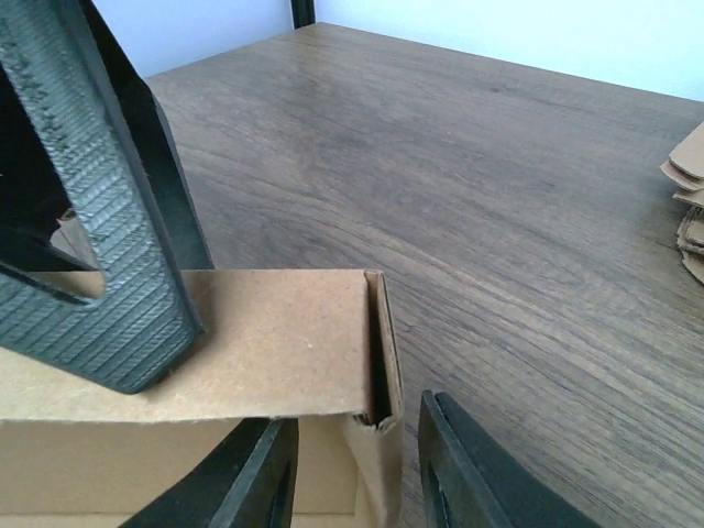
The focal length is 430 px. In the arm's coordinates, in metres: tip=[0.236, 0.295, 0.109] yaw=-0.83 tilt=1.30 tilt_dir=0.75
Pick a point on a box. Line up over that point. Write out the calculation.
Box: pixel (297, 343)
Spot straight below the gripper: (357, 418)
Error right in the picture ≈ -0.008 m
Error up in the picture ≈ -0.005 m (measured in the arm's xy plane; from this camera angle, the point appears above the landing spot)
Picture right, in the arm's axes = (cos(yaw), sin(yaw)) = (cos(-0.83), sin(-0.83)) = (0.675, -0.738)
Picture up, in the arm's axes = (-sin(yaw), cos(yaw)) = (0.738, 0.675)
Move = error right × picture right + error up × picture up = -0.008 × (0.675, -0.738) + (-0.005) × (0.738, 0.675) = (-0.009, 0.003) m
Goal = tip + move = (0.236, 0.295) + (-0.009, 0.003) = (0.227, 0.298) m
Distance to move = √((-0.009)² + 0.003²) = 0.009 m
Lined up already (within 0.02 m)? 0.009 < 0.02, so yes
